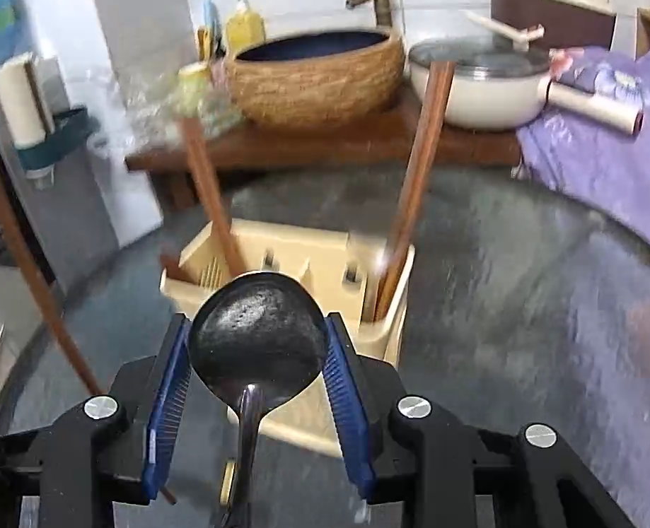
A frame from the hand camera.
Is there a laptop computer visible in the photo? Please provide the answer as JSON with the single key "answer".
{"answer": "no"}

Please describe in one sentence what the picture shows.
A gripper with blue-lined jaws is positioned around a dark spoon above a dark round table bearing a cream utensil container, with a woven vessel, a lidded pan and purple fabric in the background.

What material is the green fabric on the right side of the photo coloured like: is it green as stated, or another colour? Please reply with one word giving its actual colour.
Purple

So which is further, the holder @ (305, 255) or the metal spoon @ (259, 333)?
It would be the holder.

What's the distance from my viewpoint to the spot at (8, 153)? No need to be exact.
Looks like 0.67 meters.

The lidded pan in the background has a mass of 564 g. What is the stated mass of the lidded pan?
The stated mass of the lidded pan is 564 g.

